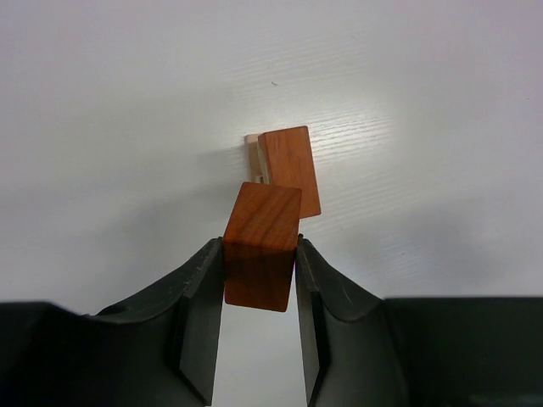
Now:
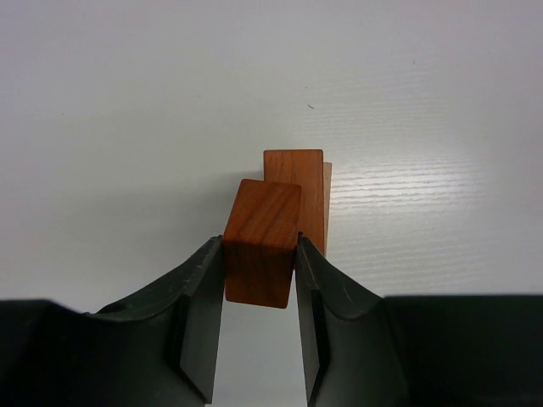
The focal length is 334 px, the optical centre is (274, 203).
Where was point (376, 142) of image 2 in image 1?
[331, 109]
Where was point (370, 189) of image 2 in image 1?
[331, 148]
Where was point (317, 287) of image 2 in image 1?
on the gripper
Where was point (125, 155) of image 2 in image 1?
[112, 148]
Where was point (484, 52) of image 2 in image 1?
[406, 24]
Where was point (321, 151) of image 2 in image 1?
[306, 127]
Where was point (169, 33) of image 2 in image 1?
[132, 25]
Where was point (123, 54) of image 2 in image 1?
[90, 50]
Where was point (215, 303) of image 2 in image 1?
on the gripper
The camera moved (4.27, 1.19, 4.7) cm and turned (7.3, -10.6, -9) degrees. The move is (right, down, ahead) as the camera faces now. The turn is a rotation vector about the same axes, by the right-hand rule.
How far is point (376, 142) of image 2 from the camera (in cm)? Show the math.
In image 1: (331, 109)
Lens distortion: small
Corrected for the turn = (331, 109) rotated by (-7.3, 10.6, 9) degrees = (406, 165)
Shift in x = 406 - 376 = 30 px
Pixels from centre = 406 - 274 = 132 px
Depth = (focal length * move right - pixels from centre * move ahead) / shift = (334 * 4.27 - 132 * 4.7) / 30 = (1426.18 - 620.4) / 30 = 805.78 / 30 = 26.9 cm
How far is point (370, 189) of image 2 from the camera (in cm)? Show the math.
In image 1: (331, 148)
Lens distortion: small
Corrected for the turn = (331, 148) rotated by (-7.3, 10.6, 9) degrees = (401, 204)
Shift in x = 401 - 370 = 31 px
Pixels from centre = 401 - 274 = 127 px
Depth = (focal length * move right - pixels from centre * move ahead) / shift = (334 * 4.27 - 127 * 4.7) / 31 = (1426.18 - 596.9) / 31 = 829.28 / 31 = 26.8 cm
